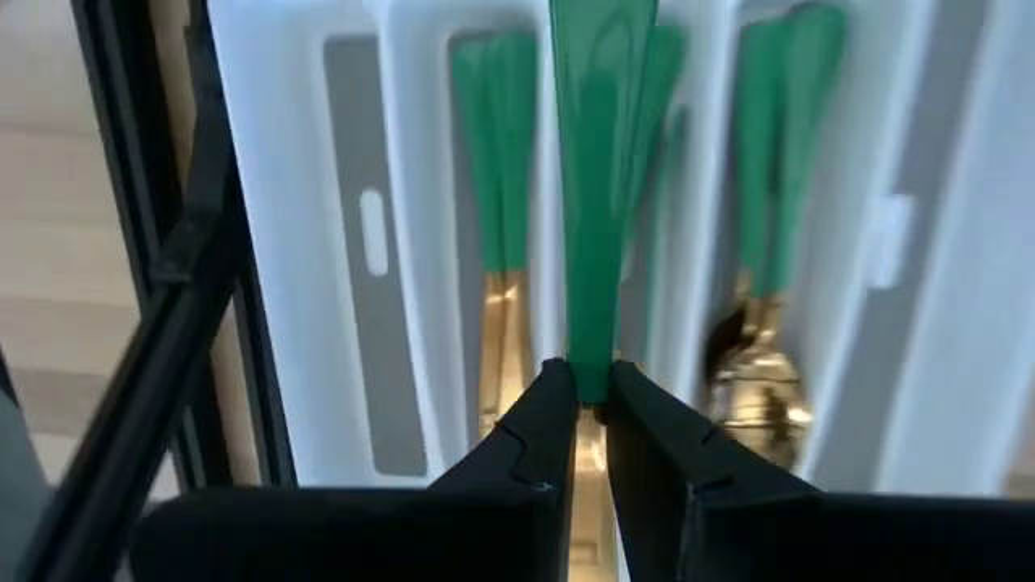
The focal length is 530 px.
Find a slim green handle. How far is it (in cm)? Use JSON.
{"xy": [756, 97], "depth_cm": 19.1}
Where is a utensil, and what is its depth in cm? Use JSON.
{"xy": [760, 409], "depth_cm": 22.9}
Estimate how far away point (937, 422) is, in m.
0.230
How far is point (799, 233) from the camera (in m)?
0.215
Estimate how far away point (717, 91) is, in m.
0.184
